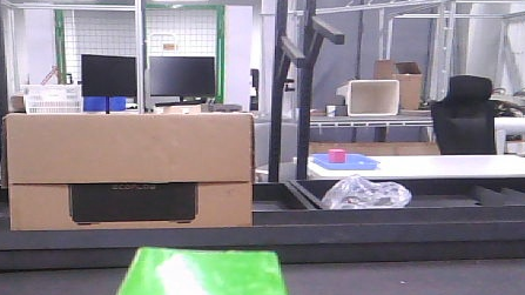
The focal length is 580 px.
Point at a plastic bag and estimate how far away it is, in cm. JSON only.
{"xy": [355, 192], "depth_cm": 183.6}
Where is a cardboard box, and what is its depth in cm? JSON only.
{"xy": [112, 171], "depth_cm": 107.3}
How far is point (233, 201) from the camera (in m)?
1.099
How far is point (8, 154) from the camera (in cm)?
103.7
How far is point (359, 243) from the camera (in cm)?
110.5
